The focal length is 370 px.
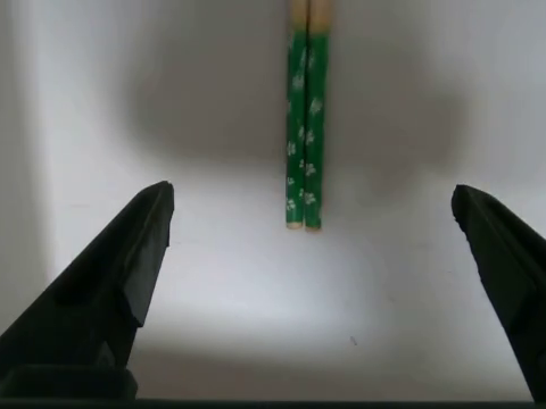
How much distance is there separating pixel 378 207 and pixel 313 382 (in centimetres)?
9.6

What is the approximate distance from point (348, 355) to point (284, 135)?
11.0cm

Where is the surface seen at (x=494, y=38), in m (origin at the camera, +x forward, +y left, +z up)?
(0.135, -0.084, 0.063)

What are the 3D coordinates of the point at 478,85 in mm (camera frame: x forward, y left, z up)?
(140, -80, 46)

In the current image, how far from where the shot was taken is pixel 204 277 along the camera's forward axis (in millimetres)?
171

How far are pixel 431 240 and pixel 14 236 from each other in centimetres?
17.4

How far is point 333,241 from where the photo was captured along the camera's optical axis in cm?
16.4

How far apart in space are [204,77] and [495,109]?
0.12 metres

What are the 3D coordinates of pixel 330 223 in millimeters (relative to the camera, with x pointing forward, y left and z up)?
(161, -25, -8)

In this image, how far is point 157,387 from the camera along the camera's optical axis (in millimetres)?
193

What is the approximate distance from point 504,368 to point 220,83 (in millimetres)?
186

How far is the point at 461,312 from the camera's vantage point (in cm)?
16.7

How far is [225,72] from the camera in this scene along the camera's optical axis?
0.14 m

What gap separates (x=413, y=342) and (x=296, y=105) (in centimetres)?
12.4

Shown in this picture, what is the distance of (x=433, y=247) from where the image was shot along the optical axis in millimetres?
160

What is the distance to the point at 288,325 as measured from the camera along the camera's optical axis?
0.18 metres

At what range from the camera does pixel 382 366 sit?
179 mm

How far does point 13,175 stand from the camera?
0.15m
